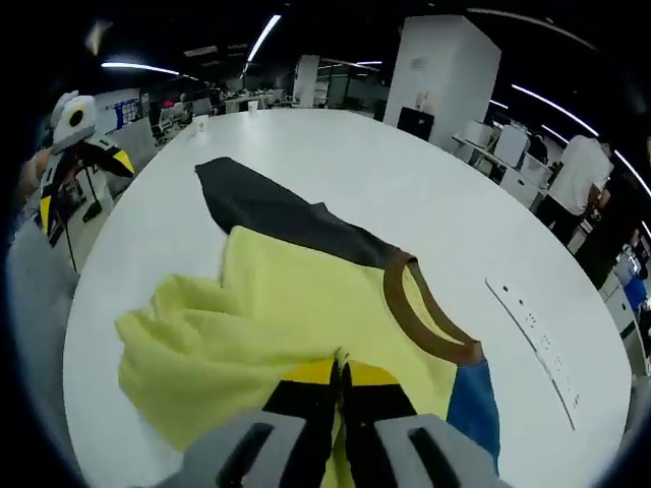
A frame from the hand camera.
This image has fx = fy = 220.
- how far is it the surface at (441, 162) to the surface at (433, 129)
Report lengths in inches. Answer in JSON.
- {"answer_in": 73.5}
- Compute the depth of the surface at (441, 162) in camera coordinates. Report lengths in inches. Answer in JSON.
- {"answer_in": 24.7}
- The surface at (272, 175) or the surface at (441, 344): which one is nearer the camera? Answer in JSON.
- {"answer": "surface at (441, 344)"}
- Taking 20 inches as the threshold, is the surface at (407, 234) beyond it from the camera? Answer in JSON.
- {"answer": false}
